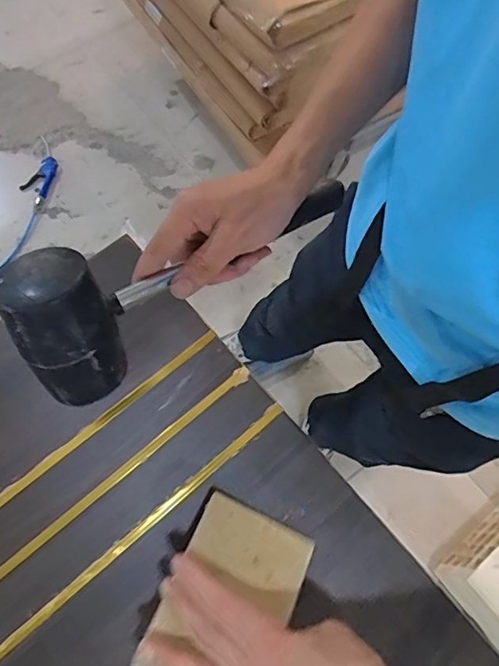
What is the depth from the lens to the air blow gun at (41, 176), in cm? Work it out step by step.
Edge pixels: (42, 136), (37, 211)
Real size parallel to the image plane ≈ 22.9 cm
Apparent size = √((42 − 37)² + (211 − 136)²) = 75 px
Focal length ≈ 510 px
Depth = focal length × real size ÷ apparent size = 510 × 22.9 ÷ 75 = 155.7 cm
